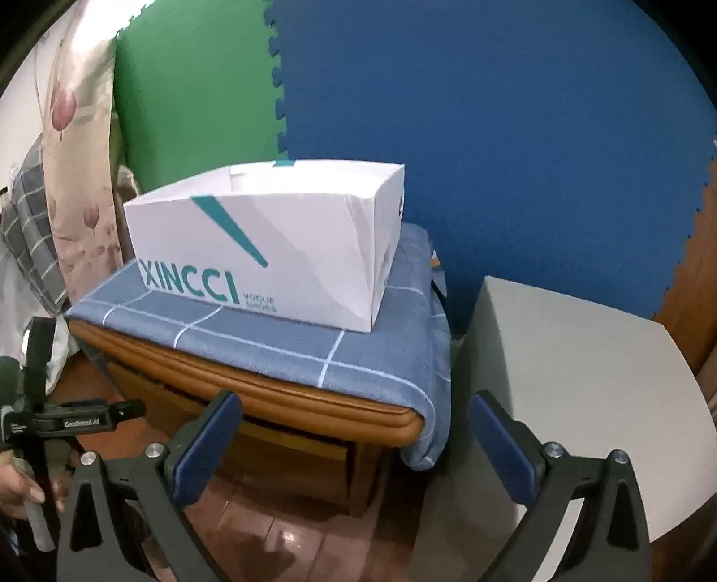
Q: Relative to the camera, is the spot at pixel (401, 188) farther off than the spot at pixel (454, 172)? True or false?
A: false
Q: Compared with the spot at pixel (388, 438), is the spot at pixel (393, 334) farther from the camera? True or false?
A: true
Q: Depth of the spot at pixel (237, 517) from the viewer? Measure in centimeters. No need to be exact. Leave out the unit.
A: 45
Q: How far away from the viewer does the spot at pixel (259, 174) sit? Measure in centimeters. No need to be exact. Leave out the unit.
A: 40
Q: The spot at pixel (371, 131): more than 30 centimeters from the lens or not? True or false?
A: true
Q: I'm wondering how far the spot at pixel (388, 438) is from the spot at pixel (237, 517). Measure in centimeters. No need to be exact. Leave out the unit.
A: 55
Q: how far apart the spot at pixel (401, 188) and the spot at pixel (371, 131)
Measure in centimeters. No need to be exact. Leave out the unit.
A: 20
